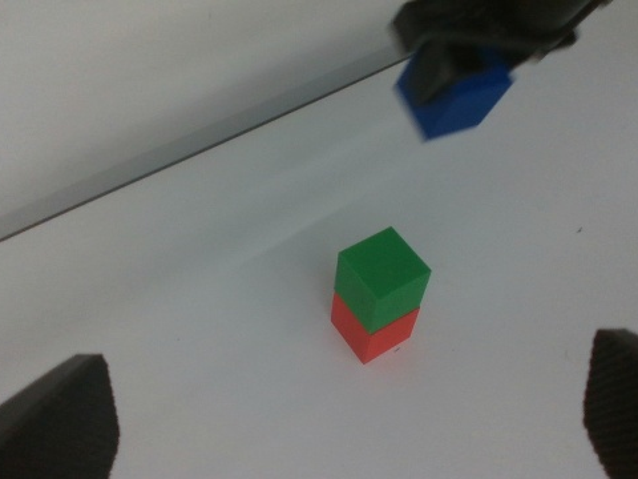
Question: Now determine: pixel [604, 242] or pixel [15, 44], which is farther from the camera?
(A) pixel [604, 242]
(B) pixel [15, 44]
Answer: (A) pixel [604, 242]

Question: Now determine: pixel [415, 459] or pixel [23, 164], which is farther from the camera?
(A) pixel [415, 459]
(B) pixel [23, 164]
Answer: (B) pixel [23, 164]

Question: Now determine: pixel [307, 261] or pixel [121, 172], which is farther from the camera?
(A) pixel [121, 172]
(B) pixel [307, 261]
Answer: (A) pixel [121, 172]

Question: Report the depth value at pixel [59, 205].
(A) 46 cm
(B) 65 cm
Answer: (B) 65 cm

